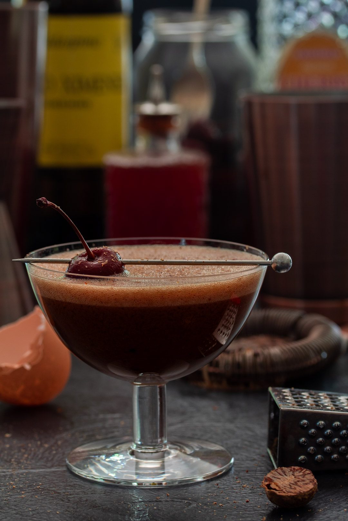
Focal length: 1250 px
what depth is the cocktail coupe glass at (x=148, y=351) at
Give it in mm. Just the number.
489
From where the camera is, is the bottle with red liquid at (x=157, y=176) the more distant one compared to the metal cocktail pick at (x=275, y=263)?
Yes
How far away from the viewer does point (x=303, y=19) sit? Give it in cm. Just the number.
85.3
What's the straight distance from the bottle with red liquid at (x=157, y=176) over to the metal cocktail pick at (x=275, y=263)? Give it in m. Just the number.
0.254
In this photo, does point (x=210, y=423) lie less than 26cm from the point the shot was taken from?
No
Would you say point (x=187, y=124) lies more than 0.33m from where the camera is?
Yes
